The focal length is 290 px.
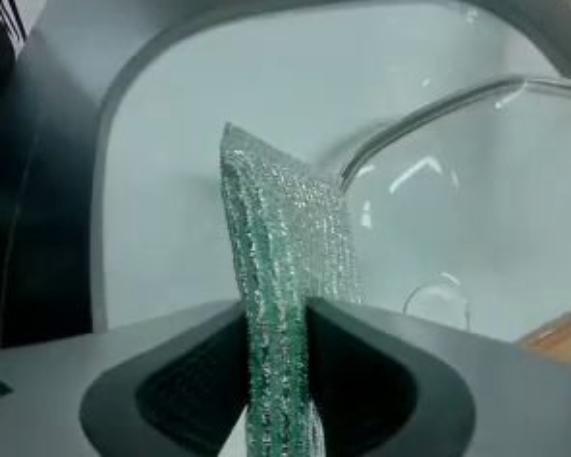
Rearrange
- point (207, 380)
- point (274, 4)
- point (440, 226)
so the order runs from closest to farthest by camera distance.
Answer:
1. point (207, 380)
2. point (274, 4)
3. point (440, 226)

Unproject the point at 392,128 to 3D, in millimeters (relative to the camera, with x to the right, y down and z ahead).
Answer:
(71, -64, 175)

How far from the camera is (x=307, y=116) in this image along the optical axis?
18.6 cm

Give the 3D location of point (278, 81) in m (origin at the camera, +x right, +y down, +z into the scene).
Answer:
(-0.005, -0.098, 0.177)

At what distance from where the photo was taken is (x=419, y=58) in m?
0.177

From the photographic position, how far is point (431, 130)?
0.572 ft

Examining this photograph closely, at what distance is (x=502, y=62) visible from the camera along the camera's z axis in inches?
6.55

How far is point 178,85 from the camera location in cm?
16.2

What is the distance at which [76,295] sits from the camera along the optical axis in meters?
0.106

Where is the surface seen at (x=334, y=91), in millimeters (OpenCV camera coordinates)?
(35, -94, 183)

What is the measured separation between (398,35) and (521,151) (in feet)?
0.405

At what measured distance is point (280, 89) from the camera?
7.05 inches

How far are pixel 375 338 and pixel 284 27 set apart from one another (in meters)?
0.189

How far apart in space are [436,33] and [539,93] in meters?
0.089

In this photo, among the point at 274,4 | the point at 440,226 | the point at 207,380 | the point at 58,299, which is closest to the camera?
the point at 207,380

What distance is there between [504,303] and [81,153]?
0.294 m

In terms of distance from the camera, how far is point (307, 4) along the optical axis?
0.159m

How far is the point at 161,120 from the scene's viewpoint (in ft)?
0.529

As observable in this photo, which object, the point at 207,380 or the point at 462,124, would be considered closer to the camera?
the point at 207,380

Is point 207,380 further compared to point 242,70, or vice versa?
point 242,70

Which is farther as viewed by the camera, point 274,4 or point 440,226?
point 440,226

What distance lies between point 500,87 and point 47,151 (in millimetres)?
272

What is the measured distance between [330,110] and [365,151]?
0.037 metres
